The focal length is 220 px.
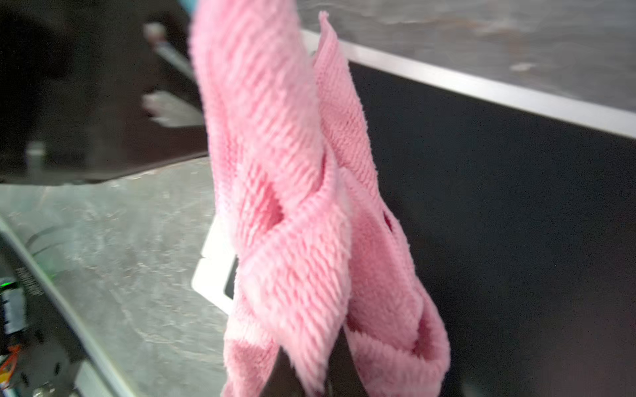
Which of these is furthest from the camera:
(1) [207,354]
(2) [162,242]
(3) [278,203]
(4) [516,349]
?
(2) [162,242]

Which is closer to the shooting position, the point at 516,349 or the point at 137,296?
the point at 516,349

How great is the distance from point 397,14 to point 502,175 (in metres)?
0.09

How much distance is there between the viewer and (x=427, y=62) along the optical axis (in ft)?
0.36

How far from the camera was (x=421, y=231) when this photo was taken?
0.338ft

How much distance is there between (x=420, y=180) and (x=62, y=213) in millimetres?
305

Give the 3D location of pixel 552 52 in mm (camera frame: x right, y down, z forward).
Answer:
(100, -56, 93)

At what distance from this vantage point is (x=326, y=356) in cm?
6.4

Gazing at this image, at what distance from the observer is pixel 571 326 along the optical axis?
8.3cm

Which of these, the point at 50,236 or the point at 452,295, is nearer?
the point at 452,295

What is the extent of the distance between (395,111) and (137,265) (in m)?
0.20

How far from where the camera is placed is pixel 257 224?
6.3 cm

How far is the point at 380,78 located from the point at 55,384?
0.33 m

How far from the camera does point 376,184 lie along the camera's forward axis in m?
0.09

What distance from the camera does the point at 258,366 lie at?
0.08 m

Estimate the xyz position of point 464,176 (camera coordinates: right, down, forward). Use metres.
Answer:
(0.067, -0.008, 0.098)

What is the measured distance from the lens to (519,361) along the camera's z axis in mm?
87

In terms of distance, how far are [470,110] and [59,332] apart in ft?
1.11

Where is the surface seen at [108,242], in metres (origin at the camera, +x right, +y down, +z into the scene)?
(-0.167, 0.036, 0.182)

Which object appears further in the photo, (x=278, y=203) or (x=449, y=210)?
(x=449, y=210)

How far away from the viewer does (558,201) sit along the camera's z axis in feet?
0.28

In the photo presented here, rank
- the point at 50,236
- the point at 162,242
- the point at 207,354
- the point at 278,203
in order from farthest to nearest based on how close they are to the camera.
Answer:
the point at 50,236
the point at 162,242
the point at 207,354
the point at 278,203

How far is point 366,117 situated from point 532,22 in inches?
3.03
